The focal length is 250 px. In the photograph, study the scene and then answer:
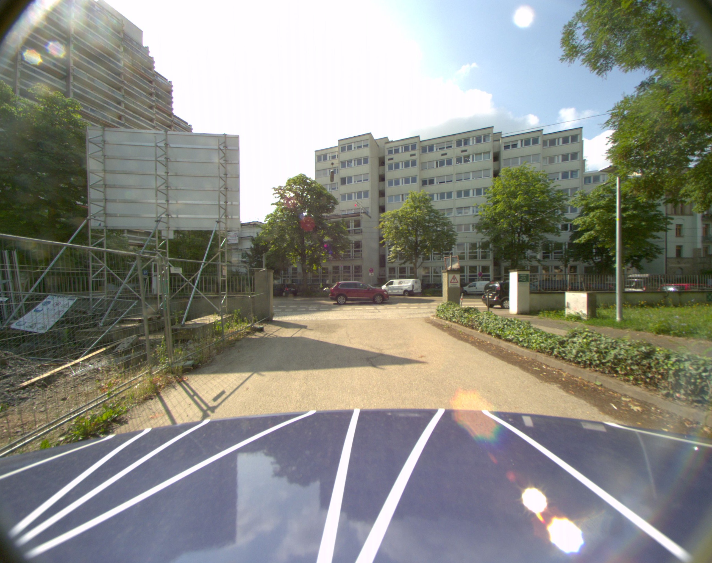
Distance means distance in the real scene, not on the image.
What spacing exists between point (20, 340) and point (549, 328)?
14377 mm

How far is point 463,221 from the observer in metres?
39.6

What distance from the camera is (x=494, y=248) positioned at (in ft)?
125

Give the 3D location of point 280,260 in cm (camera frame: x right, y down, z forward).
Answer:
(-958, -293, 3127)

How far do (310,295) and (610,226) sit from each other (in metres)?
24.9

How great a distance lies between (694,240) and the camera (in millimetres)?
40219

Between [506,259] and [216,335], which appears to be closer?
[216,335]

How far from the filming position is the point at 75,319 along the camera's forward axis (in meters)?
6.68

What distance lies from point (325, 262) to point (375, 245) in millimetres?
8714

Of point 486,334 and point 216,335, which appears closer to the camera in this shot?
point 486,334

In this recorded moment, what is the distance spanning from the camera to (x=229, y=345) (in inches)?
257

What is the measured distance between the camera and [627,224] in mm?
14897

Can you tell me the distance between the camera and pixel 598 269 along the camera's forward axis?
4097 cm

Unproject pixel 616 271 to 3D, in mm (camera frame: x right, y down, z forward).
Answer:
(33980, -1693, 32740)

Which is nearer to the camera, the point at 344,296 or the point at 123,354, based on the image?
the point at 123,354

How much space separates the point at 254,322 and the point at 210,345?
377cm

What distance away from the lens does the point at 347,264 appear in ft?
125

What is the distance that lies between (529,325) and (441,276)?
32786 millimetres

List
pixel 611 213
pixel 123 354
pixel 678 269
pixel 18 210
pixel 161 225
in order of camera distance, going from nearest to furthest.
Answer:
pixel 123 354 < pixel 161 225 < pixel 18 210 < pixel 611 213 < pixel 678 269

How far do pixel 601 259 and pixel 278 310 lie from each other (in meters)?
41.3

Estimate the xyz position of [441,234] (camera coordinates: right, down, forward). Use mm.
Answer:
(9363, -5466, 27703)

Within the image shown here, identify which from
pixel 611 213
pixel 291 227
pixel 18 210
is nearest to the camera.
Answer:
pixel 18 210

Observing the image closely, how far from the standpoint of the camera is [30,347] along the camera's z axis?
5.80 meters
